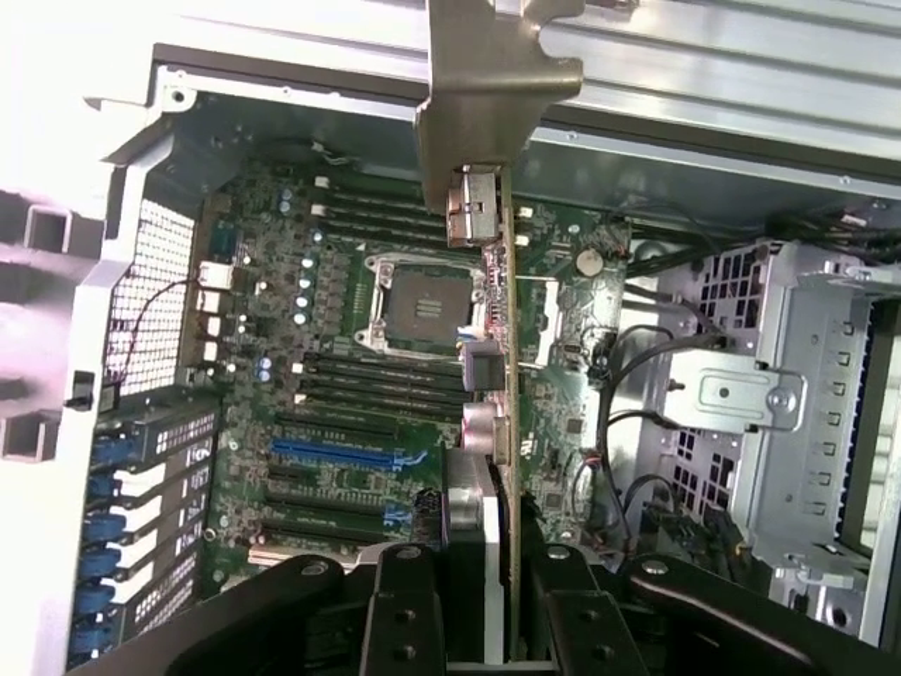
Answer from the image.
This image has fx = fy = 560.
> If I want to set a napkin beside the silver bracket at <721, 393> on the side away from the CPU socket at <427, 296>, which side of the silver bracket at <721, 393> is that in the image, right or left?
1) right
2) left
1
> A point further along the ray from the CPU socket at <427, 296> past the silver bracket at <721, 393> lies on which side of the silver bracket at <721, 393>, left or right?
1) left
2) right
2
